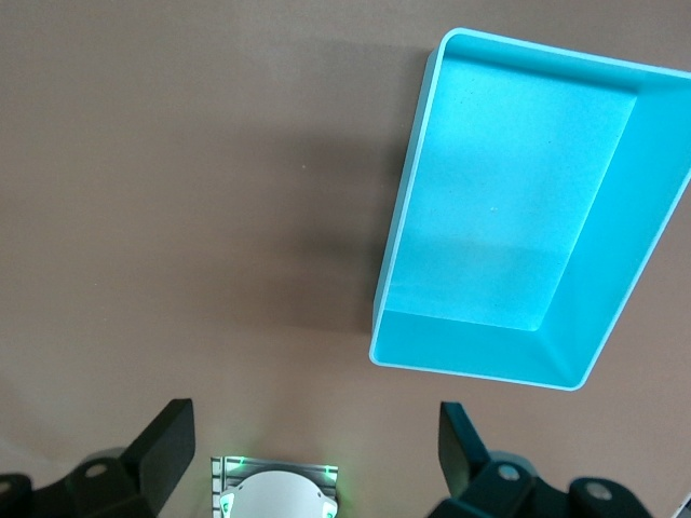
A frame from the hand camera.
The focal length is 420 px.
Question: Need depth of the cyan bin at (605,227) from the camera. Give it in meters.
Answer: Approx. 0.446 m

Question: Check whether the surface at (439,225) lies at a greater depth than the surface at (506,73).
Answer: Yes

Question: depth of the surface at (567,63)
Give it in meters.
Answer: Approx. 0.351 m

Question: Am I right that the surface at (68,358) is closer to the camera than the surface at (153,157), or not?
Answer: No

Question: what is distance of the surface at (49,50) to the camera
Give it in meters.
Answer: Approx. 0.408 m

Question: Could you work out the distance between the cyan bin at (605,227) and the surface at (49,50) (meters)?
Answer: Approx. 0.598 m

